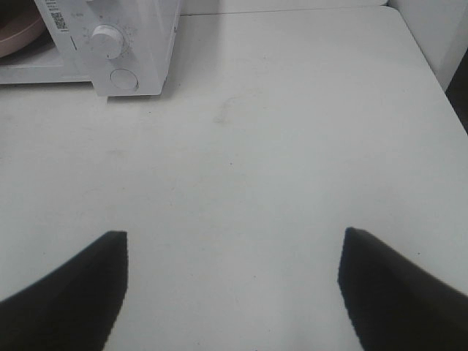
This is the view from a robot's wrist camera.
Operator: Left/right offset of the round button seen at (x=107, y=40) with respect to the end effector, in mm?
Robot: left 141 mm
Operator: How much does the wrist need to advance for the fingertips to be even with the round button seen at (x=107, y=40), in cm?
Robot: 35.5 cm
